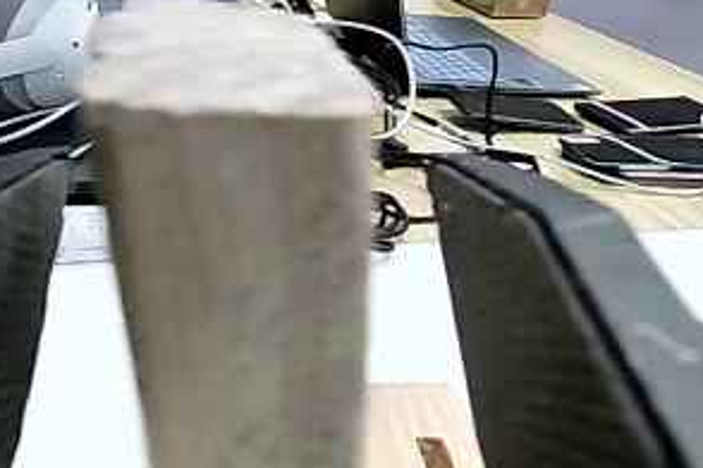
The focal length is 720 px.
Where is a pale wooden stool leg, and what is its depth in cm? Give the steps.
Location: (225, 395)
Edges: (130, 349), (367, 349)
Size in the image = 367 - 130 = 237 px
Real size: about 3.1 cm
Distance = focal length * real size / size in the image = 720 * 3.1 / 237 = 9.4 cm
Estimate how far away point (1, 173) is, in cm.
8.4
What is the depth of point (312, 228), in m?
0.086
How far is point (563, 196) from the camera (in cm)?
7.6
